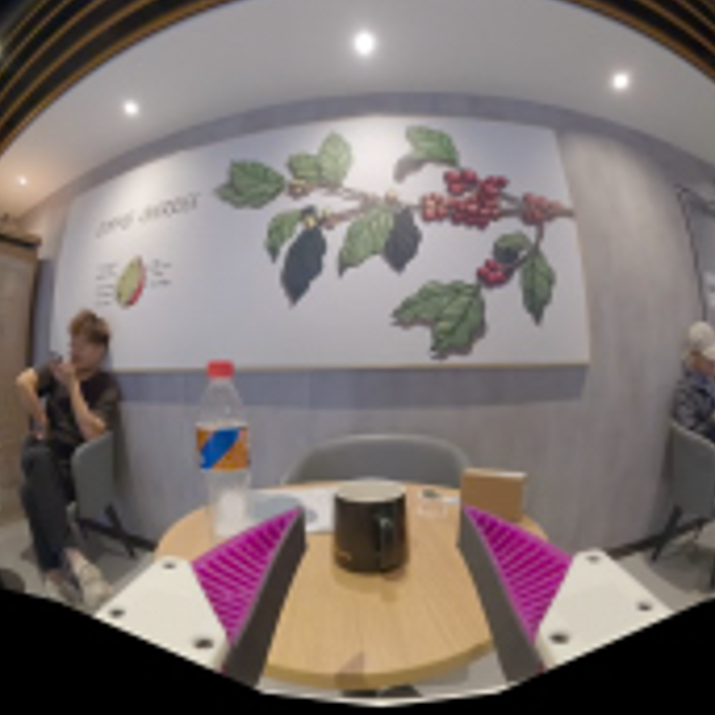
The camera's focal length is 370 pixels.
| lens-to-person at <73, 432> distance (metres) | 1.3 |
| farther from viewpoint the round wooden table at <374, 620> vs the leaf mural at <382, 223> | leaf mural |
| est. distance the dark cup at <370, 528> to the leaf mural at <382, 223> (metres) | 1.4 |
| depth separation the dark cup at <370, 528> to pixel <349, 349> (metres) | 1.1 |
| the person at <73, 432> to pixel <261, 420> dist (metres) | 1.0 |
